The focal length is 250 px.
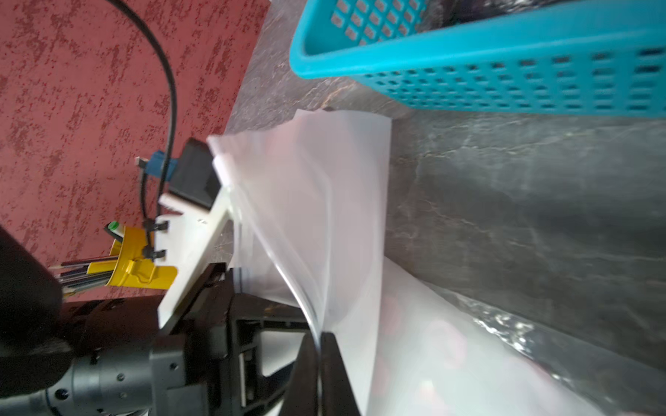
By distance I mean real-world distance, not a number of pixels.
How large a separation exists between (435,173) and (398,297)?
0.092 m

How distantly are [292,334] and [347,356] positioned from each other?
41 millimetres

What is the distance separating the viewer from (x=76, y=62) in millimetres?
393

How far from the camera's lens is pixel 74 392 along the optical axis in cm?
11.3

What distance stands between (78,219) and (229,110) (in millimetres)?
357

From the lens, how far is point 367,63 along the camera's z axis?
12.0 cm

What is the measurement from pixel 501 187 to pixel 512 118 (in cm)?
4.5

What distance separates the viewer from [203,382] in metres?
0.107

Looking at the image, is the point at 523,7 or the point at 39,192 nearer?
the point at 523,7

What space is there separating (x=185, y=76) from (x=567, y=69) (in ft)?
1.983

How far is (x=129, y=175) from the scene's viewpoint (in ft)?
1.564

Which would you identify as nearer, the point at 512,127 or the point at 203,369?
the point at 203,369

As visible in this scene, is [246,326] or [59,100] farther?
[59,100]

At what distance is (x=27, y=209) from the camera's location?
390 millimetres

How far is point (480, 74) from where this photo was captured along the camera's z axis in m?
0.124

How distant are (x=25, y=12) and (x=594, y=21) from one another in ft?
2.098

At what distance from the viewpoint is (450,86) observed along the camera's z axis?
0.148 meters

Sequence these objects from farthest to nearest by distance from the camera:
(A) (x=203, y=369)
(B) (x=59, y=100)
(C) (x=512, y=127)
1. (B) (x=59, y=100)
2. (C) (x=512, y=127)
3. (A) (x=203, y=369)

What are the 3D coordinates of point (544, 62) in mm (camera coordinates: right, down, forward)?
(82, -53, 102)

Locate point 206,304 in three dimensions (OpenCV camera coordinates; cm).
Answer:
(-7.0, 4.9, 13.4)

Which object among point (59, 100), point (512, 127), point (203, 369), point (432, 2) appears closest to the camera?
point (203, 369)

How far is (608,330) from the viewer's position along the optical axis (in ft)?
0.402

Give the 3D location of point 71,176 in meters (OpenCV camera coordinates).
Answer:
(-0.465, -0.052, 0.419)
